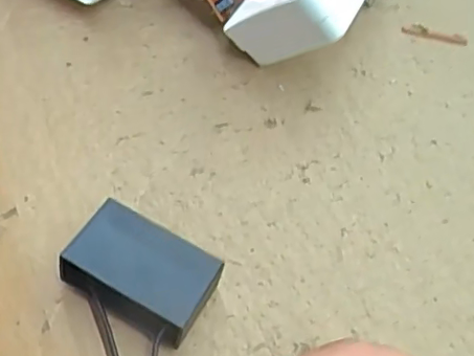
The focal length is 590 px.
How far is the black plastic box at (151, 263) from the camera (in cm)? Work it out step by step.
Opposite edges: (77, 232), (203, 308)
Physical size ≈ 5.0 cm
Size in the image = √((203 − 77)² + (308 − 232)²) = 147 px
Depth = focal length × physical size ÷ size in the image = 590 × 5.0 ÷ 147 = 20.1 cm
